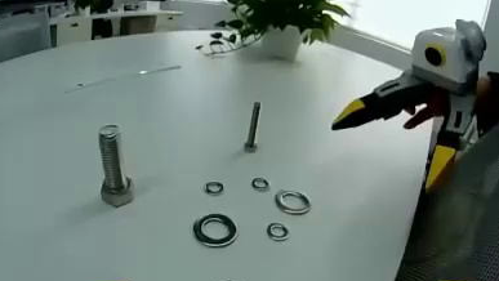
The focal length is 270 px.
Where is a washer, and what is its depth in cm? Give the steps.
Pixel: (215, 228)
Opposite edges: (192, 230), (236, 230)
Apparent span = 236 - 192 = 44 px
Real span ≈ 3.7 cm
Distance from the camera = focal length * real span / apparent span = 270 * 3.7 / 44 = 22.7 cm
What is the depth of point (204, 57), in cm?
75.2
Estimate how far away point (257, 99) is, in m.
0.51
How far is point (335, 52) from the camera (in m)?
1.50
